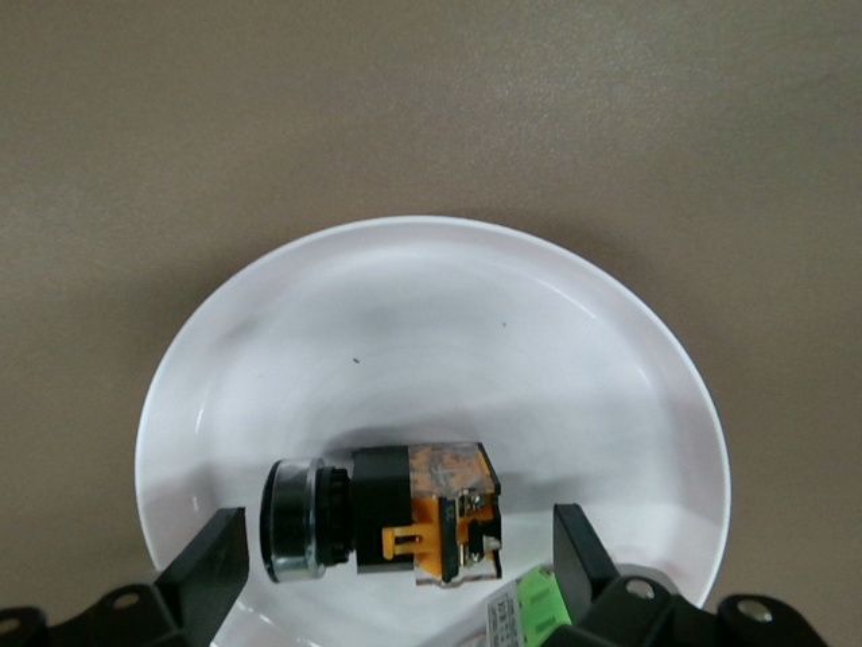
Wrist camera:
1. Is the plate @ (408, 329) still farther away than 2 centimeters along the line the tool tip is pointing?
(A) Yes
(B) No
B
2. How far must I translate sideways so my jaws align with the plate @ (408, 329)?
0.3 centimeters to the right
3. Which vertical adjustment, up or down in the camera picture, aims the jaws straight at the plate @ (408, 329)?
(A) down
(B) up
B
